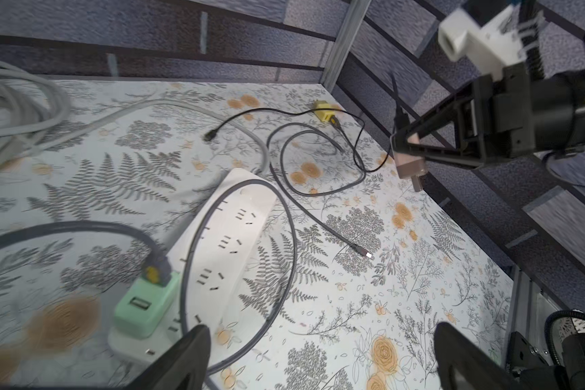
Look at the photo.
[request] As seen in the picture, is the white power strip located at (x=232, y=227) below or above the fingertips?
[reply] Above
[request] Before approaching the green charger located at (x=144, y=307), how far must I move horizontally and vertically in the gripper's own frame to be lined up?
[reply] Left by 12 cm and down by 5 cm
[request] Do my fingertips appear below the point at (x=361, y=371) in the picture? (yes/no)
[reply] No
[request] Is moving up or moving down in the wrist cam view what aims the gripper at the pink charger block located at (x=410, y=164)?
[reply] Up
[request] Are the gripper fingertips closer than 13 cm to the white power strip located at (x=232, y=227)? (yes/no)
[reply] No
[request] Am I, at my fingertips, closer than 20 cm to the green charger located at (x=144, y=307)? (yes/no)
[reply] Yes
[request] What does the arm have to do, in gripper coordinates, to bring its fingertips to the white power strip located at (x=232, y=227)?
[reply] Left by 10 cm, down by 6 cm and forward by 17 cm
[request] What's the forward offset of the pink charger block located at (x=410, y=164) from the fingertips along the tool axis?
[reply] 17 cm
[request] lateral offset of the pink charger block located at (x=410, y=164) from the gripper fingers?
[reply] Right by 9 cm
